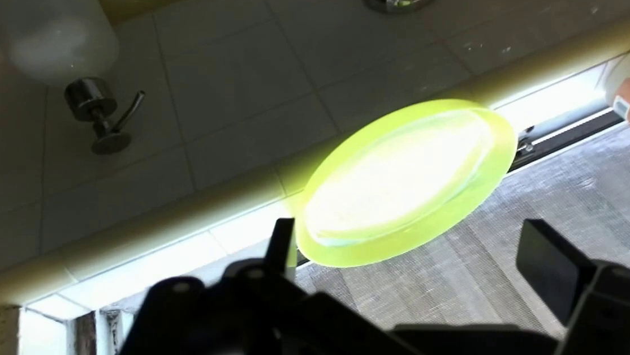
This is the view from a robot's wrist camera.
Prompt: Work out how far the plate @ [403, 177] is from the camera's viewpoint.
A. 32 centimeters
B. 69 centimeters
Response: A

Prompt: Work out how far the bright windowsill @ [149, 270] is from the camera's viewpoint.
A. 66 centimeters
B. 31 centimeters
Response: B

Prompt: Work out how far the point at [218, 270] is from the camera's viewpoint.
A. 9 centimeters
B. 14 centimeters
C. 21 centimeters
D. 33 centimeters
Response: D

Prompt: Work out how far the point at [71, 272] is from the camera's viewpoint.
A. 59 centimeters
B. 29 centimeters
C. 14 centimeters
Response: B

